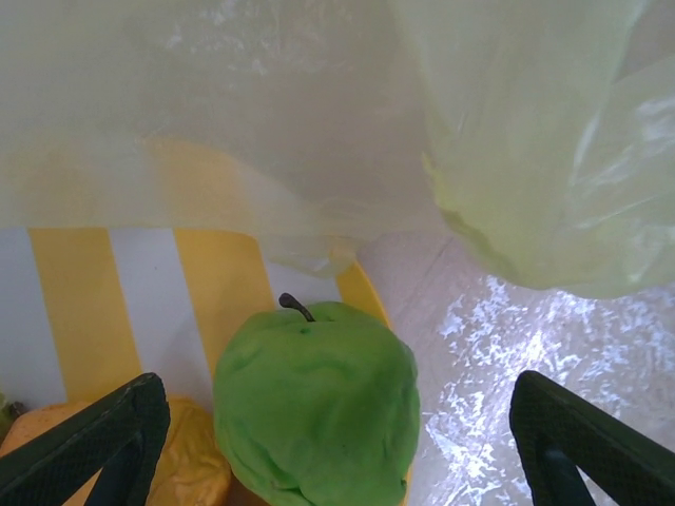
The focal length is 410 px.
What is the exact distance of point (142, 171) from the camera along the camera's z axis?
181 mm

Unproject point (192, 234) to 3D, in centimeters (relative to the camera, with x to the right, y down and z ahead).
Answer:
(-6.1, -0.7, 17.9)

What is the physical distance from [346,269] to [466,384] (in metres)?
0.07

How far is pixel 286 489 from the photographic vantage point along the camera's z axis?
0.378 ft

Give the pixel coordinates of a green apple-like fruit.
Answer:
[315,412]

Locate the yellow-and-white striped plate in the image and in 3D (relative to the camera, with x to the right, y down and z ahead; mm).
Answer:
(84, 306), at (-110, 25, 180)

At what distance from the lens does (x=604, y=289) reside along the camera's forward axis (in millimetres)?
175

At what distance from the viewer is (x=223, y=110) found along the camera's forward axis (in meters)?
0.19

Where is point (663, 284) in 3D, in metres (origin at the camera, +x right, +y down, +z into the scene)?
(0.143, 0.015, 0.176)

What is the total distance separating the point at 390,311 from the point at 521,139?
0.09 m

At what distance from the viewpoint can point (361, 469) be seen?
0.11 m

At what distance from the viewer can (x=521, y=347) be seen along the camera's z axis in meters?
0.18

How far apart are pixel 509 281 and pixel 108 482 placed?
16.0 cm

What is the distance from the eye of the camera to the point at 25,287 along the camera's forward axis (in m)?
0.18

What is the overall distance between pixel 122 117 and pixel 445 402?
19.2 cm

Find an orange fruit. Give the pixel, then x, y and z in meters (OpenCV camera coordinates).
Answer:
(196, 474), at (-0.046, 0.076, 0.138)

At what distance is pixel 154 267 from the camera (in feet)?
0.59
